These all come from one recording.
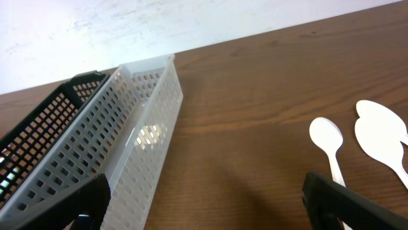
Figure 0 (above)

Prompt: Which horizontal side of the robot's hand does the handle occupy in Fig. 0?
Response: right

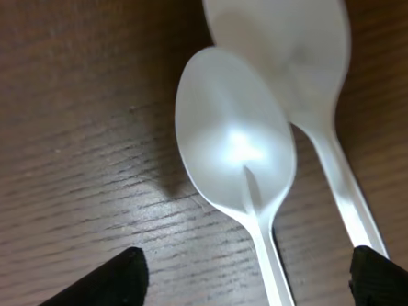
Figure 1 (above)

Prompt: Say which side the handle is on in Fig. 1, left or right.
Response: right

